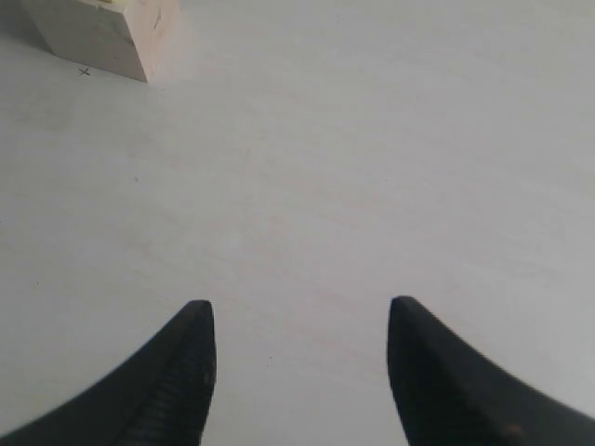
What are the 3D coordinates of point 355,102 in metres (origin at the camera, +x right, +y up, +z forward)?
(0.051, 0.088, 0.396)

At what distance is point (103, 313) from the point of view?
1.050 ft

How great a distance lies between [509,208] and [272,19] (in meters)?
0.263

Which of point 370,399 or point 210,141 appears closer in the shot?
point 370,399

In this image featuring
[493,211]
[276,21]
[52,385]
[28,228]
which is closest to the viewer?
[52,385]

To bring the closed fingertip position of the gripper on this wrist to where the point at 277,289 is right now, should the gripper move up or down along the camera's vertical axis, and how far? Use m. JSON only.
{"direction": "down", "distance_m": 0.029}

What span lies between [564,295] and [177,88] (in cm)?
35.1

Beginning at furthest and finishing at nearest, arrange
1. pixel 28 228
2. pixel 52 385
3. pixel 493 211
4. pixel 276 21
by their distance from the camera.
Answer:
pixel 276 21
pixel 493 211
pixel 28 228
pixel 52 385

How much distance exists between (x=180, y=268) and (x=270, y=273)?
6.5 centimetres

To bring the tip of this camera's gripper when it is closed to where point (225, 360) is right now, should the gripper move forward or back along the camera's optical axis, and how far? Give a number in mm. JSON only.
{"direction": "forward", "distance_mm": 198}

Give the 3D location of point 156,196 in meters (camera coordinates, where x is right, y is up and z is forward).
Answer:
(-0.106, 0.006, 0.351)

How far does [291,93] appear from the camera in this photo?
39.2cm

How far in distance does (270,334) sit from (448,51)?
29.8cm

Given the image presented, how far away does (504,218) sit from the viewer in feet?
1.229

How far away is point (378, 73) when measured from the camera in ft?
1.339

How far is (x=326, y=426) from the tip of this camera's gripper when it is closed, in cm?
22.5

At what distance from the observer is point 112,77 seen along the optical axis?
379 millimetres

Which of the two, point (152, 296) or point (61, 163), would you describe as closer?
point (152, 296)

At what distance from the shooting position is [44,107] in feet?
1.197

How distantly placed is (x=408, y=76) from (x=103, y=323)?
0.318 meters

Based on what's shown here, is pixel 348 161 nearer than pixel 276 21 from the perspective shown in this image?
Yes

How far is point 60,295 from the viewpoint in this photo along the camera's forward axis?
1.054ft

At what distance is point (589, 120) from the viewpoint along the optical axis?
1.361 ft

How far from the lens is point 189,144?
367 millimetres

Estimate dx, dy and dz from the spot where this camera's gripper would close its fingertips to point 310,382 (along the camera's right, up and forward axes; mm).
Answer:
(8, -90, 200)

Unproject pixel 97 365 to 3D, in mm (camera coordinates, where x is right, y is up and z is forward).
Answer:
(-133, -107, 309)

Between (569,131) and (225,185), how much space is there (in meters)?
0.305
